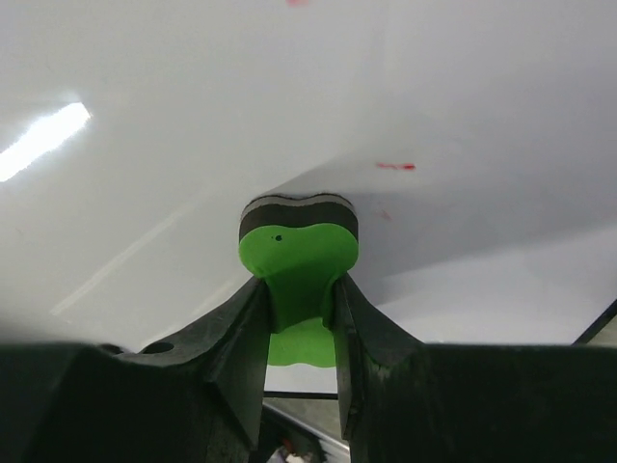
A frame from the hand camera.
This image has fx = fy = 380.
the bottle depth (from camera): Bottle not found.
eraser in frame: Yes.
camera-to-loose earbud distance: No loose earbud in view.
